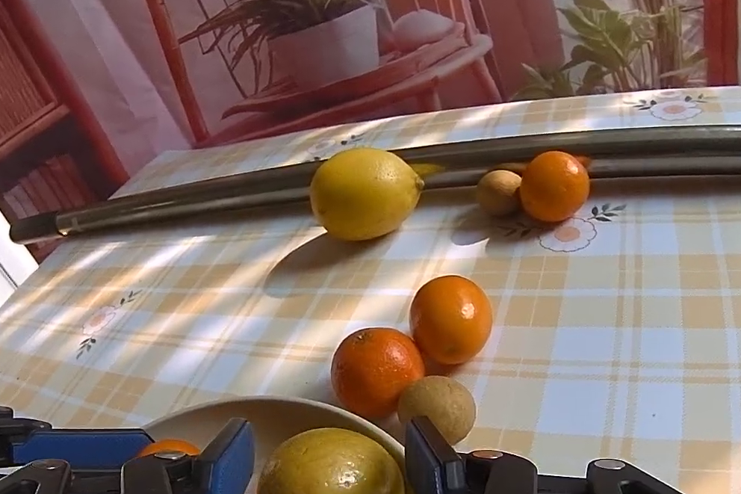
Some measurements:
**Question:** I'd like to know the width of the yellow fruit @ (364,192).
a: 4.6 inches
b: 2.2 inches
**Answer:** b

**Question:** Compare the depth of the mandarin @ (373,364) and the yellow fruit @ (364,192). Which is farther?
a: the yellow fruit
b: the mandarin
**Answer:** a

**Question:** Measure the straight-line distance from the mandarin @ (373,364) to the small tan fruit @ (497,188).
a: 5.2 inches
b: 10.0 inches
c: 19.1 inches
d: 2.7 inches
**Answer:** a

